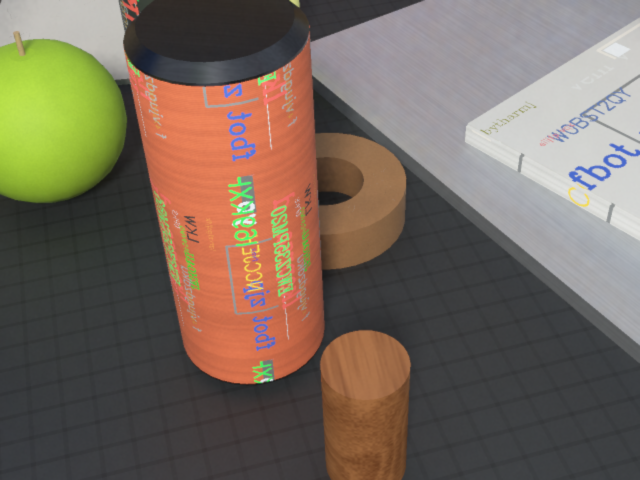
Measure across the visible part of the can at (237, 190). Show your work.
Actual size ≈ 5.1 cm
Edges: (153, 195), (317, 186)
Apparent size = √((317 − 153)² + (195 − 186)²) = 164 px
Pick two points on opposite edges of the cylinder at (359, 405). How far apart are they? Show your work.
Actual size ≈ 2.5 cm
Edges: (323, 405), (408, 405)
Apparent size = 408 − 323 = 85 px
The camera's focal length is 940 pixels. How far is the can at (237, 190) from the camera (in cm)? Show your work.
Distance from the camera = focal length × actual size ÷ apparent size = 940 × 5.1 ÷ 164 = 29.2 cm
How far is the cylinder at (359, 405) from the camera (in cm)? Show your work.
Distance from the camera = focal length × actual size ÷ apparent size = 940 × 2.5 ÷ 85 = 27.6 cm
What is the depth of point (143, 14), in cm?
26.9
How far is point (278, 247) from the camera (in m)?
0.295
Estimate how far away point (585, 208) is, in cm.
39.0
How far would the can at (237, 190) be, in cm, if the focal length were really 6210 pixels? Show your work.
Distance from the camera = focal length × actual size ÷ apparent size = 6210 × 5.1 ÷ 164 = 193.1 cm
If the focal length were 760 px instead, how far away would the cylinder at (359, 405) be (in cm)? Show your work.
Distance from the camera = focal length × actual size ÷ apparent size = 760 × 2.5 ÷ 85 = 22.4 cm
